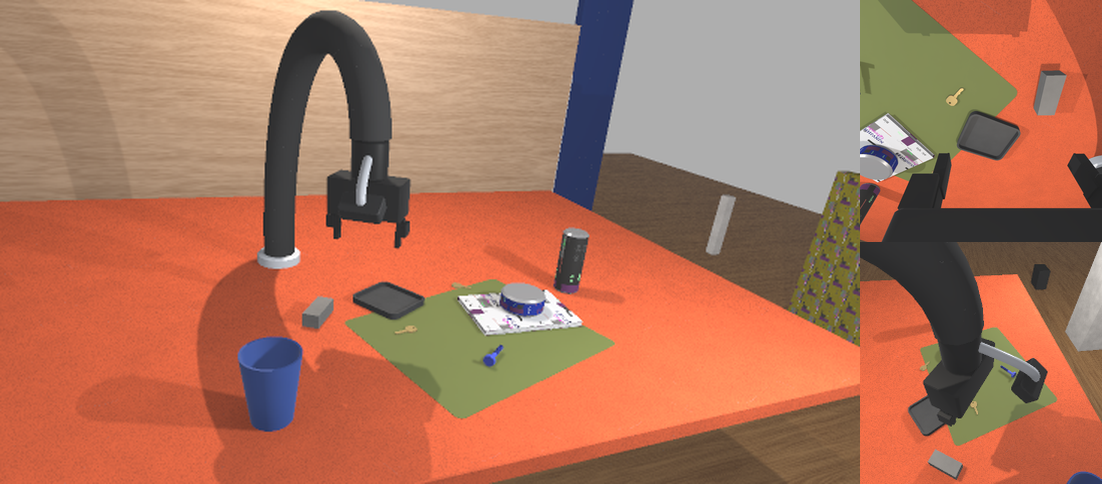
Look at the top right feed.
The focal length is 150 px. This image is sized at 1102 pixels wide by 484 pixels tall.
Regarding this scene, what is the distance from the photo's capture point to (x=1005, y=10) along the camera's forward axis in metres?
0.195

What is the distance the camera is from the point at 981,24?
203 mm

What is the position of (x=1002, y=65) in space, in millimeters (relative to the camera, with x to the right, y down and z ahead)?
(34, -89, 234)

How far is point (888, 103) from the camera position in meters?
0.275

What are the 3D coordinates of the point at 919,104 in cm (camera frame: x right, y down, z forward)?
(-11.5, -3.0, 27.6)

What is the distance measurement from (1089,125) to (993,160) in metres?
0.220

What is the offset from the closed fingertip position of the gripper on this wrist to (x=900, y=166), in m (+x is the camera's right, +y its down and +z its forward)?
(-0.223, 0.082, 0.247)

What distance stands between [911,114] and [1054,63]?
0.270 meters

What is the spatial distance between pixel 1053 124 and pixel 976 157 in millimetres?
188

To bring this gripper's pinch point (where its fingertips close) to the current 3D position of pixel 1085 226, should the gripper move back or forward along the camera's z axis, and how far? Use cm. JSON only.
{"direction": "back", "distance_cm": 6.3}

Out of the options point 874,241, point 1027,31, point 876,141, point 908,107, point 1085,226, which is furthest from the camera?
point 874,241

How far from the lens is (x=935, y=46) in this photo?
0.220m

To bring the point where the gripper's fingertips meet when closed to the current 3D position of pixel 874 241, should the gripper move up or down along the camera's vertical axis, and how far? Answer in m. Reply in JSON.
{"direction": "down", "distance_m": 0.544}

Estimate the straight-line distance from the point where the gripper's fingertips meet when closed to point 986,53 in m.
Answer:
0.172

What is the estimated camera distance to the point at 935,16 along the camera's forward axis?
199 millimetres

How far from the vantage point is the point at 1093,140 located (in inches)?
12.77

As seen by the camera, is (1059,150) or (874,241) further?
(874,241)

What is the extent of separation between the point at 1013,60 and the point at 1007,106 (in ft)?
0.269

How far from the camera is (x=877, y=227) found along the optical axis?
24.01 inches

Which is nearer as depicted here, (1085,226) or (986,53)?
(1085,226)

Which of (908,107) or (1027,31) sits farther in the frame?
(908,107)

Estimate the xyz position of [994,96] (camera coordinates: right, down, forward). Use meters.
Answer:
(0.024, -0.043, 0.266)

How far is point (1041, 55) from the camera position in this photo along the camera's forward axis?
226 mm

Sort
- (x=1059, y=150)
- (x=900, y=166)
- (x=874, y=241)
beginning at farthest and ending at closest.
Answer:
(x=874, y=241) > (x=900, y=166) > (x=1059, y=150)

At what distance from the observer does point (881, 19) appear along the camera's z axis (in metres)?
0.202

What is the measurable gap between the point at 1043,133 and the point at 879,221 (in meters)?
0.695

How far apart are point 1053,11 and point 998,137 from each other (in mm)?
226
